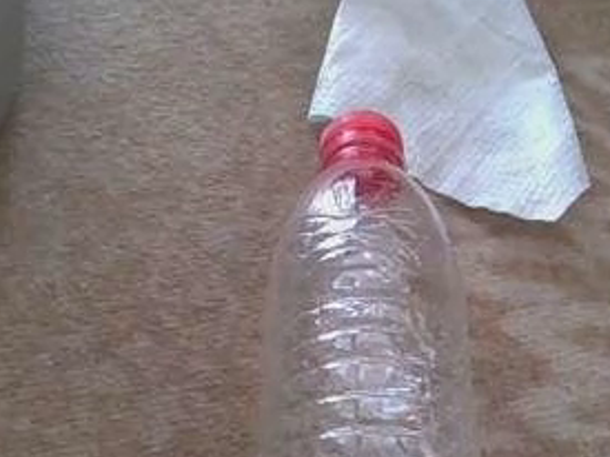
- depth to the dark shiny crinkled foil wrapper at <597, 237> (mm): no dark shiny crinkled foil wrapper visible
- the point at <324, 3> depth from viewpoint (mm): 476
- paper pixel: <440, 61>
